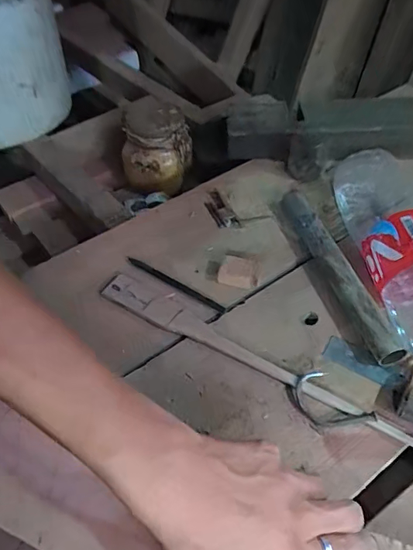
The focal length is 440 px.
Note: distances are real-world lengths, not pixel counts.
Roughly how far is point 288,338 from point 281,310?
37mm

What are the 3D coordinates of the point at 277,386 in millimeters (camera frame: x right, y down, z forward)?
(69, 110, 430)

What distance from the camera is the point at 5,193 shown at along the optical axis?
0.777 meters

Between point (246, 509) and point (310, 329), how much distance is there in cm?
24.1

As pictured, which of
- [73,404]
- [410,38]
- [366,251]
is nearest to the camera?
[73,404]

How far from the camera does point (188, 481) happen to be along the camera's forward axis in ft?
0.851

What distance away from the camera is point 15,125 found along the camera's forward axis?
77.3 centimetres

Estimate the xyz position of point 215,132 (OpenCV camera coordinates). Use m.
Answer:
(0.017, -0.262, 0.802)

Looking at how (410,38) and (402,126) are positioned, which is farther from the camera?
(410,38)

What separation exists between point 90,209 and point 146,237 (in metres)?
0.177

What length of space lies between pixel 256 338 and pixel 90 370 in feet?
0.798

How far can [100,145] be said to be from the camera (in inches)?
31.52

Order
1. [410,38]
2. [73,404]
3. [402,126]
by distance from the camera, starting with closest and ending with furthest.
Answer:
[73,404]
[402,126]
[410,38]

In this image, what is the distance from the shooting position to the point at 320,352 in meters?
0.454

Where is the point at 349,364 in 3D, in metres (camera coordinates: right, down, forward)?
(0.146, 0.092, 0.446)

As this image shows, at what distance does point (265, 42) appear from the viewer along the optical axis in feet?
3.518

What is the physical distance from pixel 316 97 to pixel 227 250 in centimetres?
59.2

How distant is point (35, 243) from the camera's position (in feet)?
2.503

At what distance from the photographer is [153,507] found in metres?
0.250

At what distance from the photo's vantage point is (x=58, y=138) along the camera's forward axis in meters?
0.820

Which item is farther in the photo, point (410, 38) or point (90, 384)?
point (410, 38)

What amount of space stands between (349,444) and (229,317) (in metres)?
0.176

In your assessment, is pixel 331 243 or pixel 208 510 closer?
pixel 208 510
